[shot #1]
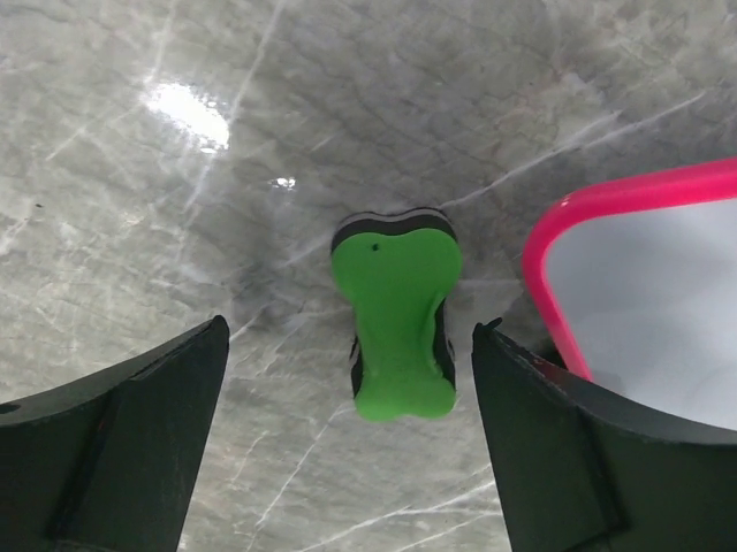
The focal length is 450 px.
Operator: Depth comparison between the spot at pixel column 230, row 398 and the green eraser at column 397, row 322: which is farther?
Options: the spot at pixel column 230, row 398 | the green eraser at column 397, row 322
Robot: the spot at pixel column 230, row 398
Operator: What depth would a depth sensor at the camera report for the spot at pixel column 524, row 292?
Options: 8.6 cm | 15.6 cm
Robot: 15.6 cm
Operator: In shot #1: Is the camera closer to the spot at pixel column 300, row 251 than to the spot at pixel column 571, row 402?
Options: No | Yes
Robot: No
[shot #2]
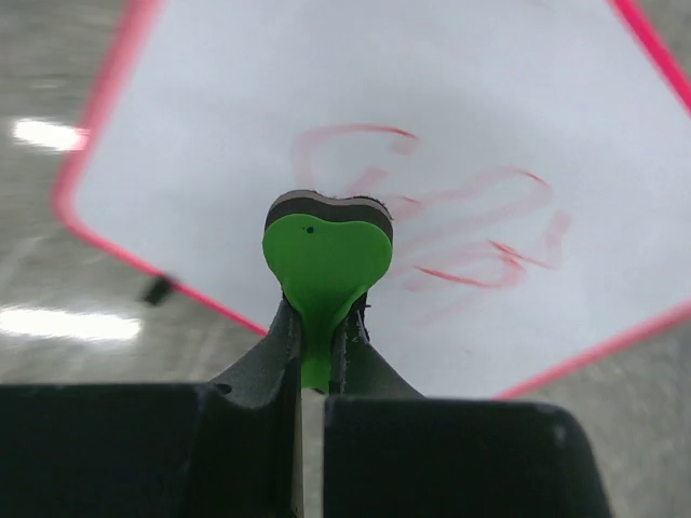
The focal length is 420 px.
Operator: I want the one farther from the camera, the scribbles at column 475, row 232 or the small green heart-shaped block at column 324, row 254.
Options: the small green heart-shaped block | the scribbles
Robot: the scribbles
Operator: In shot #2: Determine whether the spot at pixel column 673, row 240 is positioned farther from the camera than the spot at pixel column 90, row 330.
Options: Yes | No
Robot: No
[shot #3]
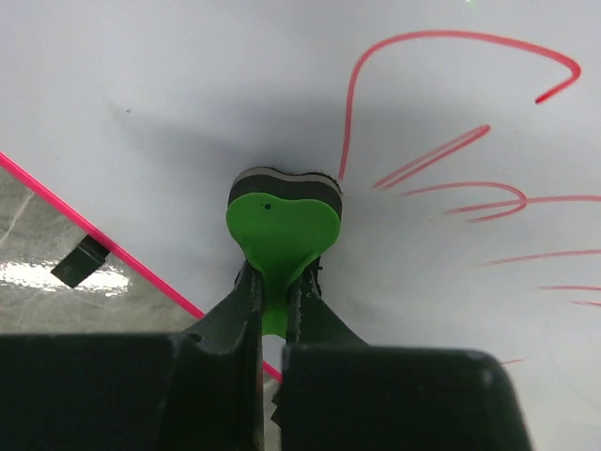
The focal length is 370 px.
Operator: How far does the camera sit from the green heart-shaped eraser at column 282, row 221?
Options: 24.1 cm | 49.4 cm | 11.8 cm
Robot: 11.8 cm
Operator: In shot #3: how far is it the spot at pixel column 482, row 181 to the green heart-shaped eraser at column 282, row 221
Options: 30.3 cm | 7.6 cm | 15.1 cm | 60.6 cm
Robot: 7.6 cm
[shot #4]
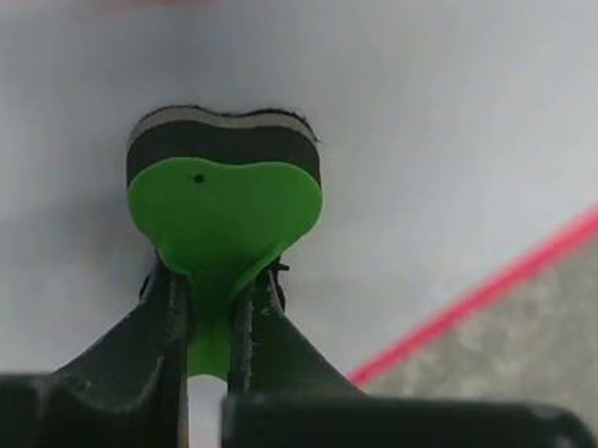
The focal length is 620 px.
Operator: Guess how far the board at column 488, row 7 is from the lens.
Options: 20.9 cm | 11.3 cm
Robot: 11.3 cm
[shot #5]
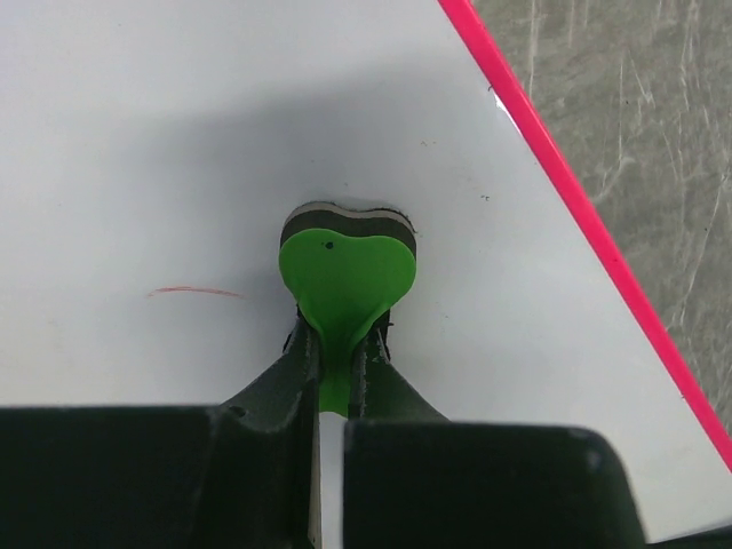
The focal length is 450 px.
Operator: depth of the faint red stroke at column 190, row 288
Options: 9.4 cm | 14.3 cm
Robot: 14.3 cm
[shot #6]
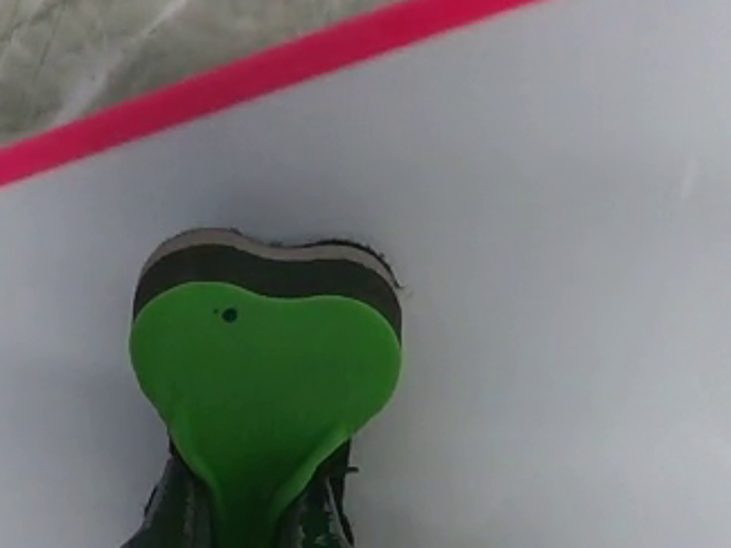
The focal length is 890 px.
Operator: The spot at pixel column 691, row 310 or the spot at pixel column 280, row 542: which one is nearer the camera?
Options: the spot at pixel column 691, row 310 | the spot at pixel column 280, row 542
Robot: the spot at pixel column 280, row 542
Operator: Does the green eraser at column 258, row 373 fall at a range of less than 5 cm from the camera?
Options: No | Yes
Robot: No
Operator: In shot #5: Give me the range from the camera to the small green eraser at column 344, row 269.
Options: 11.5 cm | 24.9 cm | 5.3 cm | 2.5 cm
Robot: 11.5 cm
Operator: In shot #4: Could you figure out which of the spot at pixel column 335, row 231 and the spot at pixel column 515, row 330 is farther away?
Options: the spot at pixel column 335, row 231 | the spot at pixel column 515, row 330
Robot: the spot at pixel column 515, row 330
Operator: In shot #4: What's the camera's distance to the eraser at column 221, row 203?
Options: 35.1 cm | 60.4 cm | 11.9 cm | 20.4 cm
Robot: 11.9 cm
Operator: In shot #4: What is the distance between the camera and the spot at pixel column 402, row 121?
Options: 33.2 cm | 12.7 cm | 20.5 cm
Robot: 12.7 cm
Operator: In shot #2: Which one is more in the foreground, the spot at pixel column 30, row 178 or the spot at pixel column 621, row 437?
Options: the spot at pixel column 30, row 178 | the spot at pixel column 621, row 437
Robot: the spot at pixel column 30, row 178
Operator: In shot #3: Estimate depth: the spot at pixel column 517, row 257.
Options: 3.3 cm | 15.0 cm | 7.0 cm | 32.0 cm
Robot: 15.0 cm
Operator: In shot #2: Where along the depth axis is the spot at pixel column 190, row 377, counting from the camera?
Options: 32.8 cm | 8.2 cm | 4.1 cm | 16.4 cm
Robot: 32.8 cm
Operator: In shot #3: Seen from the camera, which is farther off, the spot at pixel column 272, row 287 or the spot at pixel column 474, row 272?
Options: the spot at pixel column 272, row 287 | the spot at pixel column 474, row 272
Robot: the spot at pixel column 474, row 272
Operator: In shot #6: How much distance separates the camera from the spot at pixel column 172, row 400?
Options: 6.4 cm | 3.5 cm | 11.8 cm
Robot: 11.8 cm
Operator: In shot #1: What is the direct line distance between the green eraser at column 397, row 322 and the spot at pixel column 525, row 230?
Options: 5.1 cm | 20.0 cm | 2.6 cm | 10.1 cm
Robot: 5.1 cm
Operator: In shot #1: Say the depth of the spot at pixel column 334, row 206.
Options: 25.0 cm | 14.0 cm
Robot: 14.0 cm
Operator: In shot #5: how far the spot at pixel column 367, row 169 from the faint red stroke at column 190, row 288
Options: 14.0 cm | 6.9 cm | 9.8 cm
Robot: 6.9 cm
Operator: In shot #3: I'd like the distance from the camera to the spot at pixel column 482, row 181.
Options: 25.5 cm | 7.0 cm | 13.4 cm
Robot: 13.4 cm
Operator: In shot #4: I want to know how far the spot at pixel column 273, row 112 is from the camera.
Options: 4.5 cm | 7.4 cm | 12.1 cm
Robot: 12.1 cm
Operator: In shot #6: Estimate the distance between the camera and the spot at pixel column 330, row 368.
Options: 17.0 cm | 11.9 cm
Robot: 11.9 cm
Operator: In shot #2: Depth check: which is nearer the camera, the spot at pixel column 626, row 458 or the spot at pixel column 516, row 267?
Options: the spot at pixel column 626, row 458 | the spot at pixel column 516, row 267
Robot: the spot at pixel column 516, row 267
